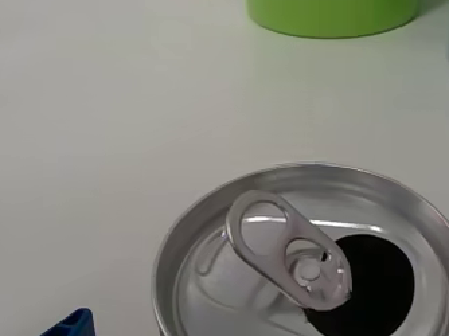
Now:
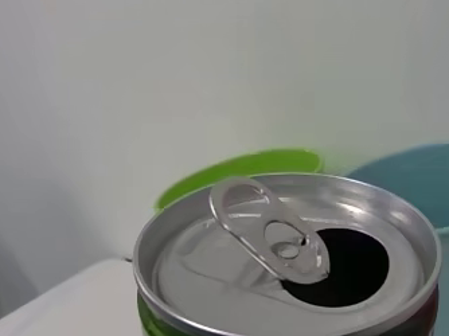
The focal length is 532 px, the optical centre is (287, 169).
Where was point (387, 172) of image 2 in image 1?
out of view
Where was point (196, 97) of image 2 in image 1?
out of view
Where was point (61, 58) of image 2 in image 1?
out of view
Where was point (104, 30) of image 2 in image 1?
out of view
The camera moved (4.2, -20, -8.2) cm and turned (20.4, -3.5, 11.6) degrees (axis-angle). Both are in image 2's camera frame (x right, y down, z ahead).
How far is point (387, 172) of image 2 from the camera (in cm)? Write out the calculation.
Match in image 1: out of view, so can't triangulate
Depth by eye ≈ 45.2 cm
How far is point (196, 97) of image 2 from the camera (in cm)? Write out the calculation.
Match in image 1: out of view, so can't triangulate
Depth by eye ≈ 64.8 cm
